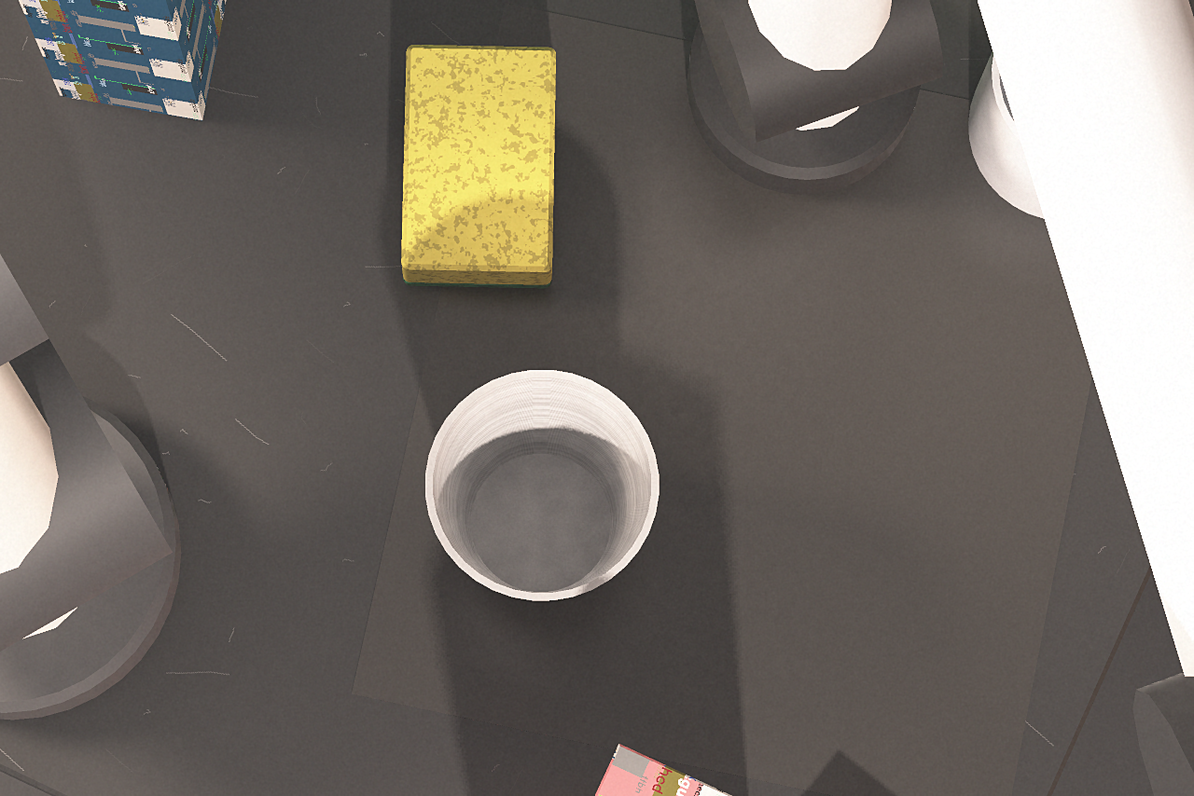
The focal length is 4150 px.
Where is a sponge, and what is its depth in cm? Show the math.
Position in the image: (478, 166)
Edge pixels: (476, 286), (481, 45)
Apparent size = sqrt((481 - 476)^2 + (286 - 45)^2) = 241 px
Physical size ≈ 9.9 cm
Distance = focal length * physical size / apparent size = 4150 * 9.9 / 241 = 170.5 cm
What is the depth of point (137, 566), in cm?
156.9
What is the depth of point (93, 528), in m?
1.54
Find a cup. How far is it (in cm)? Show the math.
Position in the image: (542, 485)
Edge pixels: (425, 485), (658, 485)
Apparent size = 658 - 425 = 233 px
Physical size ≈ 9.0 cm
Distance = focal length * physical size / apparent size = 4150 * 9.0 / 233 = 160.3 cm
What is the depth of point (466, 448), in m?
1.65
